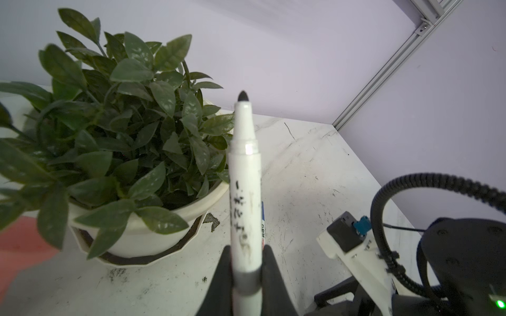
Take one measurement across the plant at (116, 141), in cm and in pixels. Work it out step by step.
Actual span ≈ 12.8 cm
Endpoints: (116, 34), (116, 240)
Apparent span = 240 - 34 = 206 px
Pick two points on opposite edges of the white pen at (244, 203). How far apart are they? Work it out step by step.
Actual span ≈ 1.1 cm
Endpoints: (230, 204), (260, 203)
Apparent span = sqrt((260 - 230)^2 + (204 - 203)^2) = 30 px
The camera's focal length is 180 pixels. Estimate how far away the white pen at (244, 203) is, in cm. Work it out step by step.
Depth = focal length * actual span / apparent span = 180 * 1.1 / 30 = 6.6 cm
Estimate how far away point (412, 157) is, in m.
0.557
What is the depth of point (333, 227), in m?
0.210
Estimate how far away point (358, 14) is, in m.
0.436
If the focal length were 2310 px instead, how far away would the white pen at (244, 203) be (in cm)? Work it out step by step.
Depth = focal length * actual span / apparent span = 2310 * 1.1 / 30 = 84.7 cm
